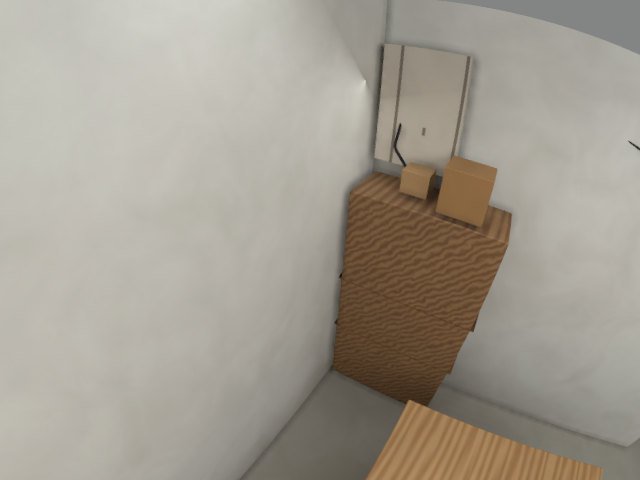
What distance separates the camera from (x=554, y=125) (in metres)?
1.161

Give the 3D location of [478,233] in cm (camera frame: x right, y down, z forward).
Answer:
(68.0, -2.8, 130.8)

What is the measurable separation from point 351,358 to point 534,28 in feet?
7.325

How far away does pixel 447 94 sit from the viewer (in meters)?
1.322

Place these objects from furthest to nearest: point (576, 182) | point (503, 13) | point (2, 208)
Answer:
point (576, 182)
point (503, 13)
point (2, 208)

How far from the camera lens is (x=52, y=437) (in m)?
0.535

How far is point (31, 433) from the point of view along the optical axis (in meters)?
0.478

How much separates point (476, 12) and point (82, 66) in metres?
1.483

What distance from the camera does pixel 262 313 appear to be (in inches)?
50.47

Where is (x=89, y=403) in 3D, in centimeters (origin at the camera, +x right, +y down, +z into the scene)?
(-59.9, 42.5, 63.8)

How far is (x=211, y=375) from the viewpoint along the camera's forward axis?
3.605ft

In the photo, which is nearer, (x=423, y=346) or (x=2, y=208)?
(x=2, y=208)

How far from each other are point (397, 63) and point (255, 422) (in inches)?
77.12

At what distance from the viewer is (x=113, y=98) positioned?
50.9 centimetres

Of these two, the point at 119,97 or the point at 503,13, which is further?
the point at 503,13

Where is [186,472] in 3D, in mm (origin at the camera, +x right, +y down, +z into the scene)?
(-588, 1025, 1121)

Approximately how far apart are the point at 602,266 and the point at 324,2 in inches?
69.79

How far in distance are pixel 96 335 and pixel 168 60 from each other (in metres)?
0.641

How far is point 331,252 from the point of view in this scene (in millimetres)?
1686

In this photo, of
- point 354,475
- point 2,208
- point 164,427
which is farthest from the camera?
point 354,475

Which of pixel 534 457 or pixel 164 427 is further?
pixel 534 457

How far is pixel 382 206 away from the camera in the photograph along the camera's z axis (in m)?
1.514

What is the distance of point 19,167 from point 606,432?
3.450 m
